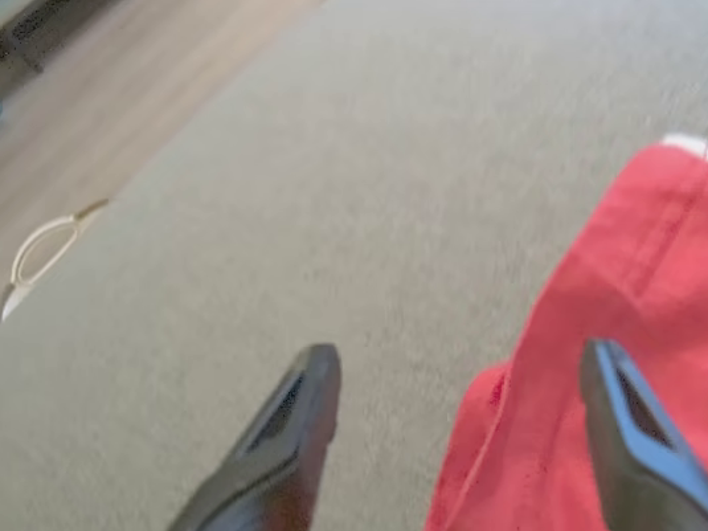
**Question:** If you measured from the camera, how much farther would the spot at 303,144 be than the spot at 418,142? Answer in inches.
**Answer:** 2.2 in

**Question:** Give me the range from the camera to the spot at 121,96. Answer in inches.
**Answer:** 64.3 in

**Question:** Ranking the spot at 195,419 and the spot at 117,142 by distance from the camera, which comes out farther?
**Answer:** The spot at 117,142

**Question:** How far into the scene is the spot at 425,293, counting from the camera? Answer in inches.
**Answer:** 10.6 in

**Question:** Along the viewing direction, how far away is the spot at 405,172? Answer in inches.
**Answer:** 12.9 in

**Question:** I want to know how far the spot at 117,142 is from the spot at 418,142. Answer in inches.
**Answer:** 51.1 in

